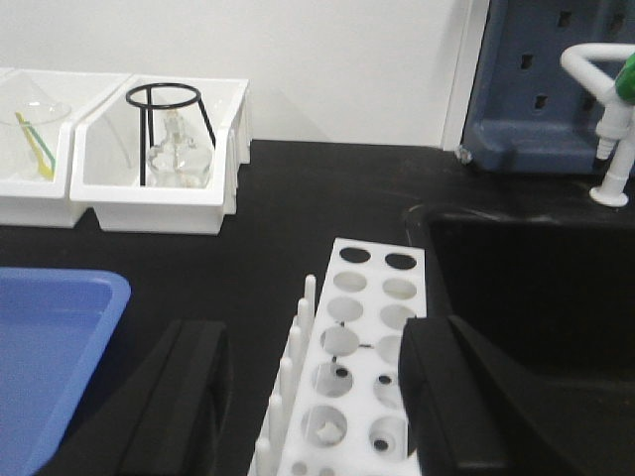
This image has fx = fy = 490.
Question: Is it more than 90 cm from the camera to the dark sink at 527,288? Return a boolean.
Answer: False

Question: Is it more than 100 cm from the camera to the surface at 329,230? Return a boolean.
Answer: False

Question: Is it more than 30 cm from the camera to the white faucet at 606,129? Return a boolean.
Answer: True

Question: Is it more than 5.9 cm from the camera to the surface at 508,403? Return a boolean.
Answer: True

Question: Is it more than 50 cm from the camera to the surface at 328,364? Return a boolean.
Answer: False

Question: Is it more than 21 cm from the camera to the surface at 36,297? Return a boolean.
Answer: True

